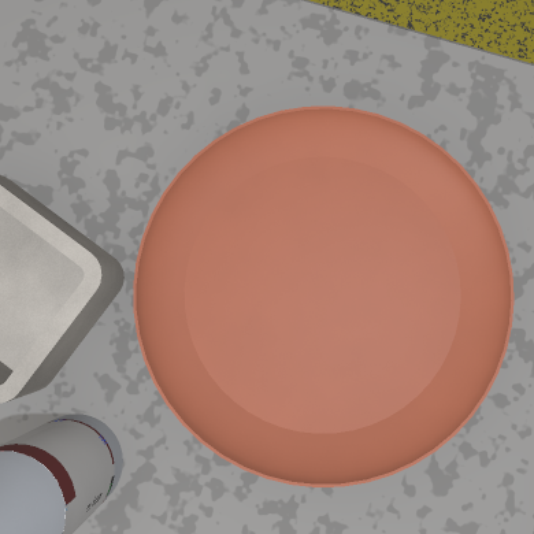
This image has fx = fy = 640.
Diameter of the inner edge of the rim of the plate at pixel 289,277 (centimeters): 18 cm
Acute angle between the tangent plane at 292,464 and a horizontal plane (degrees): 32°
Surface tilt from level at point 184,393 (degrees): 31°
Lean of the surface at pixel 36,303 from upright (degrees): 90°
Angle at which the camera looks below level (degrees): 86°
